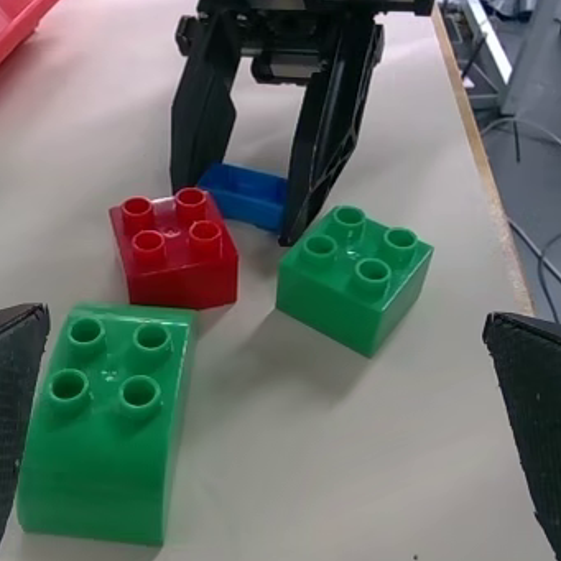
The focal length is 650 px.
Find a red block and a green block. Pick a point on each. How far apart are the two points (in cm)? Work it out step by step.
Red block: pixel (178, 250), depth: about 18.6 cm
Green block: pixel (352, 275), depth: about 17.2 cm
Offset across the image: about 4.8 cm
Depth offset = 18.6 - 17.2 = 1.4 cm
Straight-line distance = sqrt(offset across the image^2 + depth offset^2) = sqrt(4.8^2 + 1.4^2) = 5.0 cm
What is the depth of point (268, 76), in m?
0.24
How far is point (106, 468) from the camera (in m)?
0.13
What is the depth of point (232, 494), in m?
0.15
